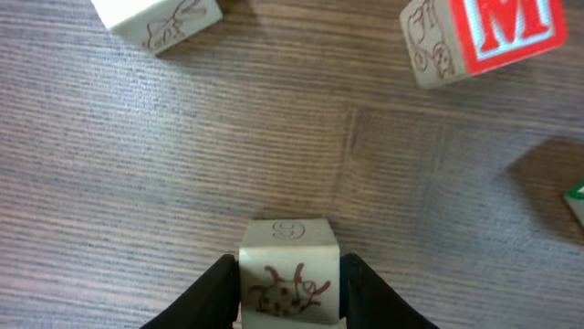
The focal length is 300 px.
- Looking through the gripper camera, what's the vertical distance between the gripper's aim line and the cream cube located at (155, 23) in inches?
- Up: 2.8 inches.
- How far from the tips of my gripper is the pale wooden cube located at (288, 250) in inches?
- 0.5 inches.
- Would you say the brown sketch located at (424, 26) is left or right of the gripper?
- Right.
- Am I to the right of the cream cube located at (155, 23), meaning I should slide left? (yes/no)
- Yes.
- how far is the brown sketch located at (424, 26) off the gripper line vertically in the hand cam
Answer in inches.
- Up: 2.8 inches.
